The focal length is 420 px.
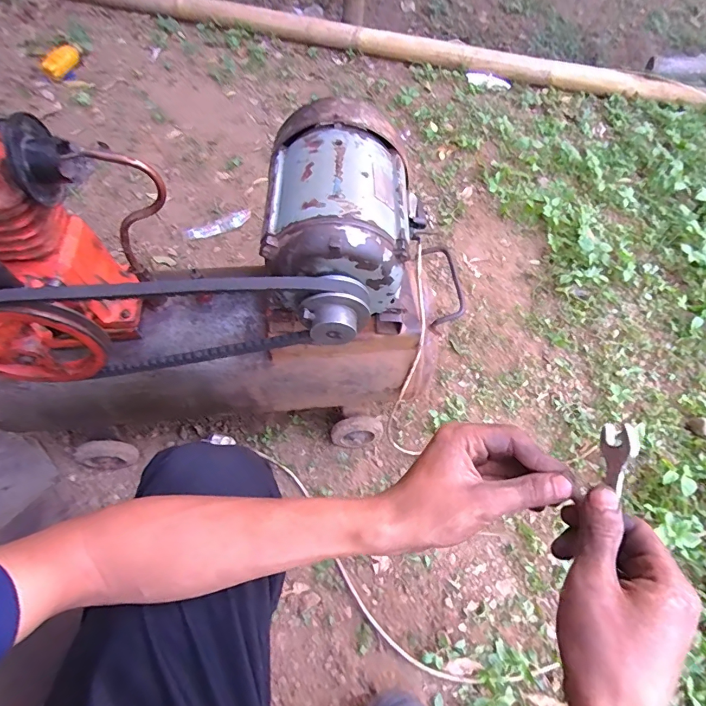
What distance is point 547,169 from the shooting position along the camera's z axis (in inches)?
49.62

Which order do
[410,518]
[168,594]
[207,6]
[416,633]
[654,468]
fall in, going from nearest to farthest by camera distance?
[410,518], [168,594], [416,633], [654,468], [207,6]

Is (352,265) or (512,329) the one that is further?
(512,329)

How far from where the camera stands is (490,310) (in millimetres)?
1001

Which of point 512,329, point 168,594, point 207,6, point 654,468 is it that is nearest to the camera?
point 168,594

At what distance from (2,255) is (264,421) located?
1.597 feet

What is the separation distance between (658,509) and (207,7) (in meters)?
2.021

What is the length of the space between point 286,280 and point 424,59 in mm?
1515

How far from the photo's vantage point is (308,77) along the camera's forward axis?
4.918 ft

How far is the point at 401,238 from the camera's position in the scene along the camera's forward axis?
1.409ft

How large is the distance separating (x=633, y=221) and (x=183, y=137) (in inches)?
50.90

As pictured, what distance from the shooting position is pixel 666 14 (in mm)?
1911

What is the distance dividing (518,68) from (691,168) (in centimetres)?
67.5

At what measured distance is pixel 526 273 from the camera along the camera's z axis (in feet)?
3.576

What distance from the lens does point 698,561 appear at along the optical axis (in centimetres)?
72.1

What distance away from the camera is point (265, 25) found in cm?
155.8

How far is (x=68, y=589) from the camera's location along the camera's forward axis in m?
0.288

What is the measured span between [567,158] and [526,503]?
52.31 inches

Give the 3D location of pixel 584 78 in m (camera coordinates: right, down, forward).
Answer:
(0.813, -0.961, 1.490)

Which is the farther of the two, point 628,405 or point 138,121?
point 138,121

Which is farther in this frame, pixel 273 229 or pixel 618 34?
pixel 618 34

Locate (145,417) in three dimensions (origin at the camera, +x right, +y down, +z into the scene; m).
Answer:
(-0.312, 0.097, 0.639)

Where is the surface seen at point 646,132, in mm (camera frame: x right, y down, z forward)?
(952, -716, 1377)
